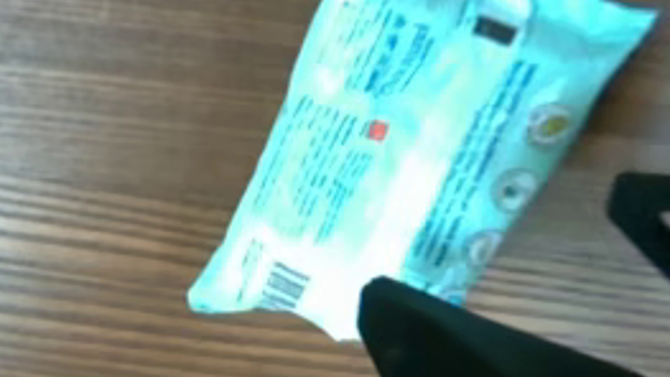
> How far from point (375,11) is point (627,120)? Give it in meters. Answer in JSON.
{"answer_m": 0.093}
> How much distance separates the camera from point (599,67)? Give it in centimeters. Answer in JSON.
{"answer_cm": 21.8}
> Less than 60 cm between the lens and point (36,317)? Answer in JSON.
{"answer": true}
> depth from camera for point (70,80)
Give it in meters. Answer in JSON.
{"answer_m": 0.231}
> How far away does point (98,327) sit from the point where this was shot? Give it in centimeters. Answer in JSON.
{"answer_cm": 27.7}
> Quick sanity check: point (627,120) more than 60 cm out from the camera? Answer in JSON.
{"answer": false}
